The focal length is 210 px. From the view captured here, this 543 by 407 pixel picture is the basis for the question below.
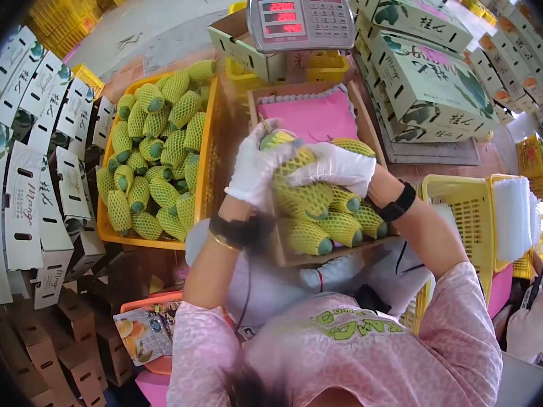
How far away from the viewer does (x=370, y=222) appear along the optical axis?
1.388 feet

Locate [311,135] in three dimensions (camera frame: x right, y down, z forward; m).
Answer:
(0.106, -0.179, 0.525)

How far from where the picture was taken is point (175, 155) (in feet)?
1.820

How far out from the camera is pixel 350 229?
1.324ft

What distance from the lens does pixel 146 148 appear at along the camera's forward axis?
0.533m

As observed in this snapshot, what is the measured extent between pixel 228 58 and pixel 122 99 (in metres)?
0.391

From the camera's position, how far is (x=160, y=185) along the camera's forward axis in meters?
0.547

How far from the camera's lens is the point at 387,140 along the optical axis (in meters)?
0.613

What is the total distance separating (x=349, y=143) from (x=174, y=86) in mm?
515

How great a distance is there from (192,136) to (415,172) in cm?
94.0

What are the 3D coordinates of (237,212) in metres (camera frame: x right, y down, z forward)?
(-0.044, 0.012, 0.266)

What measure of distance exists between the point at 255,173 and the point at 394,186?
0.177 meters

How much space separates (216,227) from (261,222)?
2.62 inches

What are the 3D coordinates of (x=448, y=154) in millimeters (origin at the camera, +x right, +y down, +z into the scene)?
(751, -213, 626)

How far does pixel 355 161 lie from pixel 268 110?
34.9cm

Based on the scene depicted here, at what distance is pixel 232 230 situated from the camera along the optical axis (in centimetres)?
29.6

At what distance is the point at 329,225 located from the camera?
423mm

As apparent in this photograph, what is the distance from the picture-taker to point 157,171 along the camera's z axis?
58.0cm
